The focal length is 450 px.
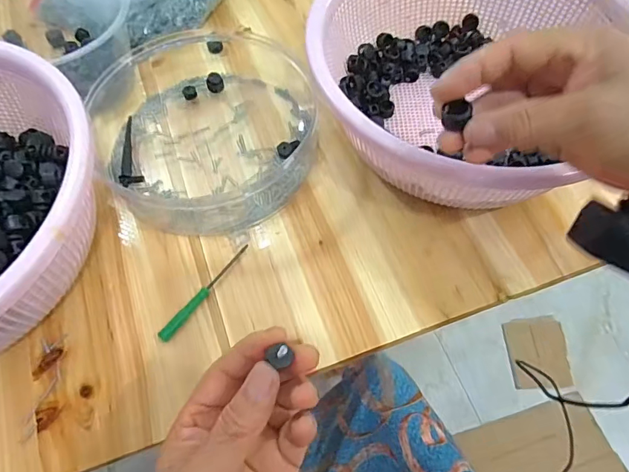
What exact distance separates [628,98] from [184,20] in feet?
1.51

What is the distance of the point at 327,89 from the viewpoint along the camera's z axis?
0.33m

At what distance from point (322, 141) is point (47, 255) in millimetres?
254

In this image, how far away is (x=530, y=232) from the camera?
0.39 metres

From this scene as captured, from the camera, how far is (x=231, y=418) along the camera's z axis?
221mm

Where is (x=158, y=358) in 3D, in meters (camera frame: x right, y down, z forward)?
(-0.118, 0.093, 0.350)

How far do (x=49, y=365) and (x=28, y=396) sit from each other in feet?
0.08

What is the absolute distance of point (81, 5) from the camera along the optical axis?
1.635 feet

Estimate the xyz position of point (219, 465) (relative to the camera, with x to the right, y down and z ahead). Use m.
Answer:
(-0.044, 0.107, 0.215)

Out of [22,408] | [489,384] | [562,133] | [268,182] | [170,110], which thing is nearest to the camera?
[562,133]

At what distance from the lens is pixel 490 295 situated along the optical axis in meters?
0.36

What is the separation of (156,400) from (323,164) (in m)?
0.24

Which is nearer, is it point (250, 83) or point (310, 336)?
point (310, 336)

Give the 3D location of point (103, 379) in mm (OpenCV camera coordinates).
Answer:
(-156, 106, 344)

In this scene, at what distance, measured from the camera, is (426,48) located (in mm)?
479

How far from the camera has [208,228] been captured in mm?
397

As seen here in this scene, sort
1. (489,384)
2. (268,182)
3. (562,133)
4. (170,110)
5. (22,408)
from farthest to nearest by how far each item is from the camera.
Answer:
(489,384) > (170,110) > (268,182) > (22,408) > (562,133)

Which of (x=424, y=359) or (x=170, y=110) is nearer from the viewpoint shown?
(x=170, y=110)

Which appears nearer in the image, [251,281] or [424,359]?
[251,281]

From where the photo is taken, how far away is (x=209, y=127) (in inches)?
17.69

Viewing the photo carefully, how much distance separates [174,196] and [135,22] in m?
0.22

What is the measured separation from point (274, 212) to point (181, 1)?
27.8 centimetres

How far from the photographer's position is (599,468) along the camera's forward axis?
1.01m
